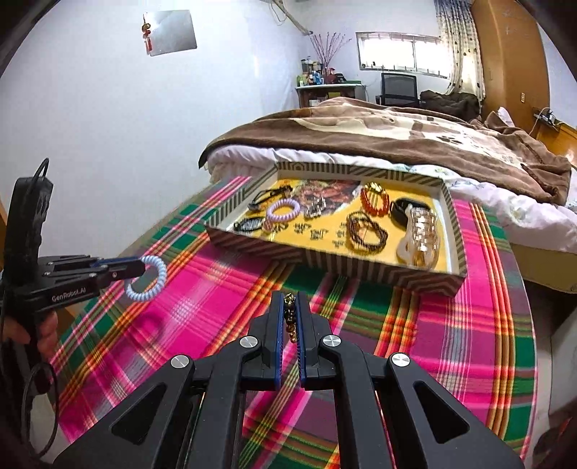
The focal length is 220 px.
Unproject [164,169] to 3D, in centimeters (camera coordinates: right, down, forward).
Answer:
(-79.7, -47.6, 124.0)

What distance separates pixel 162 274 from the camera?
19.1cm

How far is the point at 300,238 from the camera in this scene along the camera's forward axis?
0.946 ft

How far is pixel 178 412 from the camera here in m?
0.042

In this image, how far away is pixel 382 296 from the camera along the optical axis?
0.205 meters

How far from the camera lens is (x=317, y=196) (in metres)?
0.363

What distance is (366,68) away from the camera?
77.13 inches

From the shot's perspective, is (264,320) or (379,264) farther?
(379,264)

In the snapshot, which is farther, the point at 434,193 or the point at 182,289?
the point at 434,193

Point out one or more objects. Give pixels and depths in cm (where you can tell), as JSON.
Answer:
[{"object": "purple coil", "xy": [283, 211], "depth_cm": 34.4}, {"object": "gold bead bracelet", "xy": [290, 319]}, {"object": "brown blanket", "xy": [396, 133], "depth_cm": 80.1}, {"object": "striped cardboard box", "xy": [360, 263], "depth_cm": 20.6}, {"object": "coil bracelet", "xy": [153, 279]}]

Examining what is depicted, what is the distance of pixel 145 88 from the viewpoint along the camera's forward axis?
35.72 inches

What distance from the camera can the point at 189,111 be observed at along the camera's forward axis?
1242mm

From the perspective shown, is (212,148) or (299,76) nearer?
(212,148)

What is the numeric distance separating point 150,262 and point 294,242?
174 mm

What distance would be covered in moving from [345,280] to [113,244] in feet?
4.514

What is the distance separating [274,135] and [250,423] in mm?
884

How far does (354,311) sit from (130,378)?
0.809 feet

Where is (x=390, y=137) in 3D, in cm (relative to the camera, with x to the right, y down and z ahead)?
(41.4, -41.7, 74.9)
